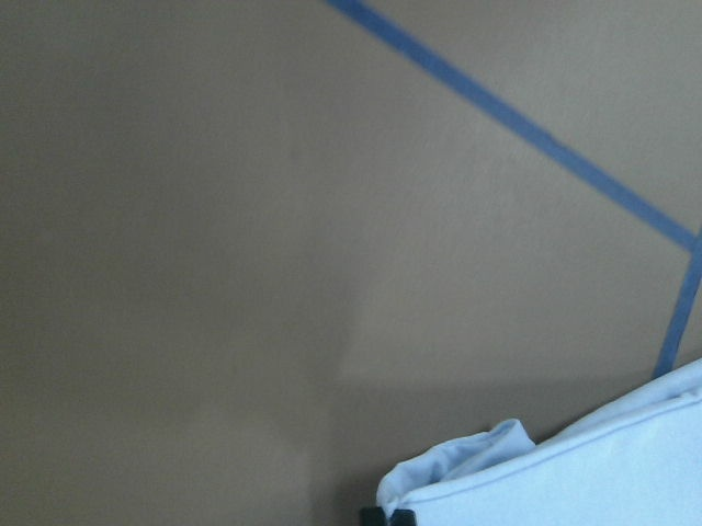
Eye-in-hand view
(1) How much greater is the camera distance to the spot at (x=585, y=129) than to the spot at (x=415, y=353), in cm? No need to be exact.
Solution: 4 centimetres.
(2) Measure the straight-line distance from the spot at (x=678, y=477) to the spot at (x=415, y=353). Use cm. No need to be exact.
Solution: 15 centimetres.
(3) Give an estimate of the distance between the spot at (x=674, y=386) and the spot at (x=585, y=129). Use cm. No need to be exact.
Solution: 13 centimetres.
